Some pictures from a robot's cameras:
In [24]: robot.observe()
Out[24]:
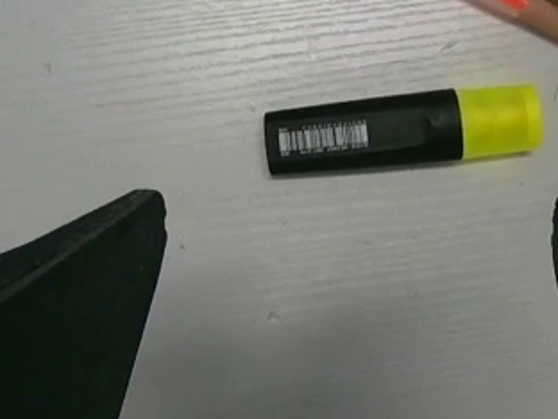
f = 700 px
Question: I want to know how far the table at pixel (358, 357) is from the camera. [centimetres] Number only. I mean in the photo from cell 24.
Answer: 27.7

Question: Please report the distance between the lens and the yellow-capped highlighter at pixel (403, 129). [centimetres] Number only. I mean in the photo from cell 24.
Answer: 25.6

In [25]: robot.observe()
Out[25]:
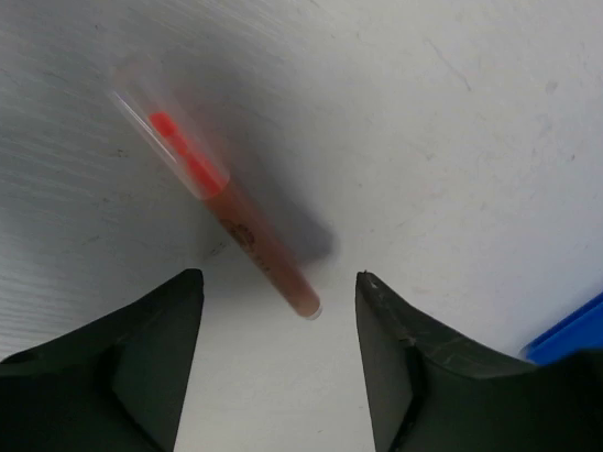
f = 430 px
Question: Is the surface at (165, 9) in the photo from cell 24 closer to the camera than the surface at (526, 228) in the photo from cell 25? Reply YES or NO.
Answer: NO.

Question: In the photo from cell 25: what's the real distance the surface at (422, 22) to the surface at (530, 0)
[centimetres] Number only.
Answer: 3.2

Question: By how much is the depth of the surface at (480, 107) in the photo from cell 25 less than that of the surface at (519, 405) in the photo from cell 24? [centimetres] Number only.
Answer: 14.1

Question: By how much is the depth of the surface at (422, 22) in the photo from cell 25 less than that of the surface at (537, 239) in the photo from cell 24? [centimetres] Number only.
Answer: 16.1

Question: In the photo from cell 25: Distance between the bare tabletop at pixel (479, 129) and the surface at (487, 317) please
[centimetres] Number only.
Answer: 13.6

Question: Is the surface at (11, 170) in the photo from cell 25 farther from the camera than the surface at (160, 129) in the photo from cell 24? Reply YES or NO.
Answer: NO.

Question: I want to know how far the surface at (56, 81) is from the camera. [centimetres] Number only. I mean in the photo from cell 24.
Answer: 26.8

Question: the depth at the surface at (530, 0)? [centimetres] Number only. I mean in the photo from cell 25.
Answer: 11.7

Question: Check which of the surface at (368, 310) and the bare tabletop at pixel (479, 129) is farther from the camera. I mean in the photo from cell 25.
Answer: bare tabletop at pixel (479, 129)

